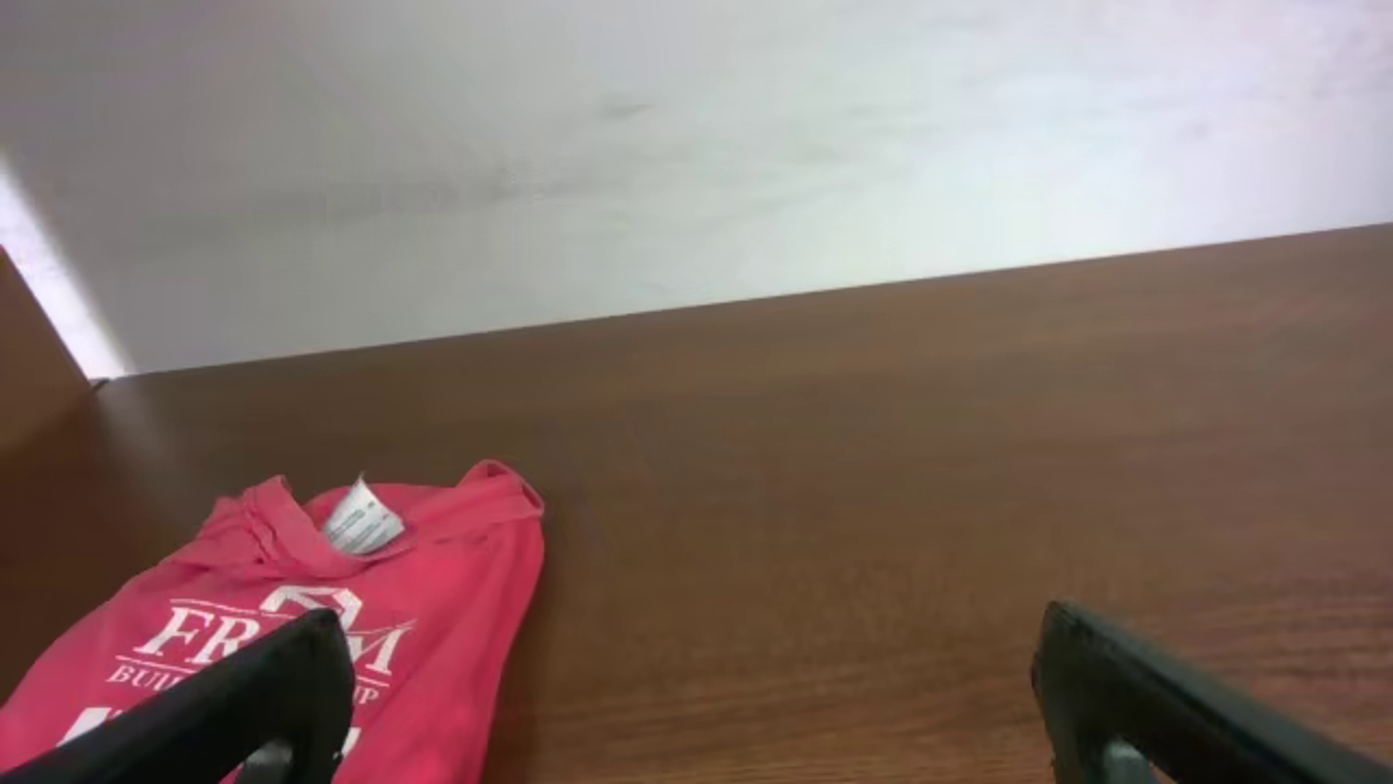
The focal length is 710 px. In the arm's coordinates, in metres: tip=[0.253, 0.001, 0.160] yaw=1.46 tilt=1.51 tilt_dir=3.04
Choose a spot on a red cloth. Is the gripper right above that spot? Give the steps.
Red cloth: at (427, 597)
Where the gripper would land: below the picture
Offset right in the picture ≈ -0.133 m
Offset up in the picture ≈ 0.156 m
Picture right, in the arm's axes = (cos(yaw), sin(yaw)) = (cos(1.46), sin(1.46)) = (0.111, 0.994)
Picture up, in the arm's axes = (-sin(yaw), cos(yaw)) = (-0.994, 0.111)
Move = offset right × picture right + offset up × picture up = -0.133 × (0.111, 0.994) + 0.156 × (-0.994, 0.111) = (-0.170, -0.115) m
New position = tip + move = (0.253, 0.001) + (-0.170, -0.115) = (0.083, -0.114) m
Length of the move = √((-0.170)² + (-0.115)²) = 0.205 m
Lined up (within 0.02 m)? 0.205 ≥ 0.02, so no
